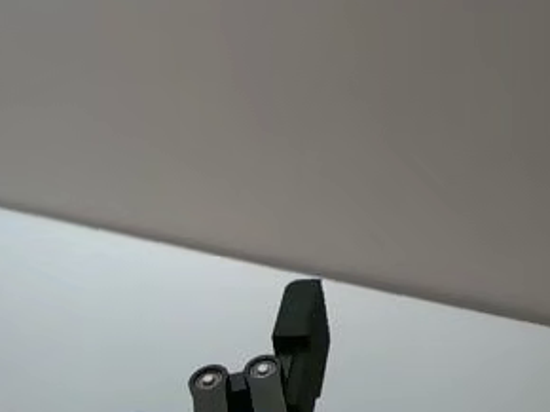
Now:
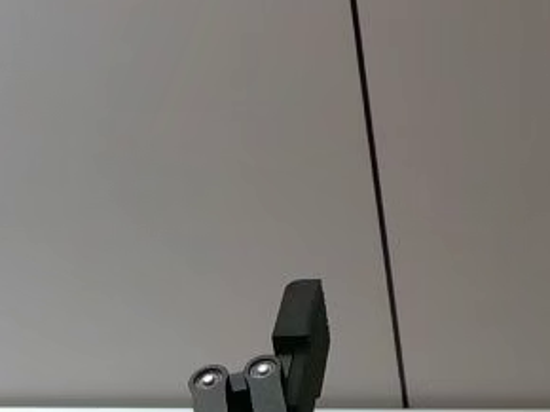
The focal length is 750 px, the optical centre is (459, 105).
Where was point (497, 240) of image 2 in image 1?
out of view
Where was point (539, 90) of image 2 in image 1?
out of view
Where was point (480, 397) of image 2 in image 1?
out of view
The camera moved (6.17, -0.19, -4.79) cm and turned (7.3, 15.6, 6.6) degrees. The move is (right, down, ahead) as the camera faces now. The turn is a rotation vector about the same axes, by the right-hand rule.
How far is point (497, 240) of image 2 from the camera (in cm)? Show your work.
Same point in image 1: out of view, so can't triangulate
Depth: about 53.2 cm
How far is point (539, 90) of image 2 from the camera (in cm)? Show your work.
Same point in image 1: out of view, so can't triangulate
Depth: about 49.6 cm
